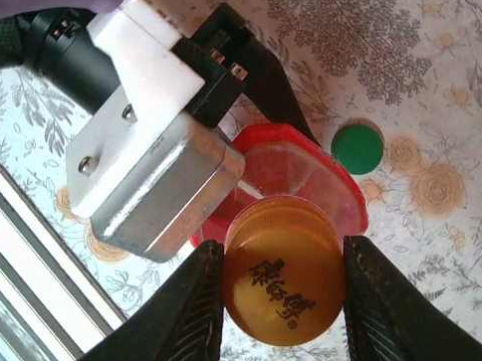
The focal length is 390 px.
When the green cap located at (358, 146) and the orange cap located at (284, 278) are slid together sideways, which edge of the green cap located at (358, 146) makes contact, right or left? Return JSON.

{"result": "left"}

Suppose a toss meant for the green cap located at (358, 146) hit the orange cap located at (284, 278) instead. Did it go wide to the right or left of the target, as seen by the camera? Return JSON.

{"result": "left"}

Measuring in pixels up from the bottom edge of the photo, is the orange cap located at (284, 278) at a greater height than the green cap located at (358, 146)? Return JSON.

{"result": "no"}

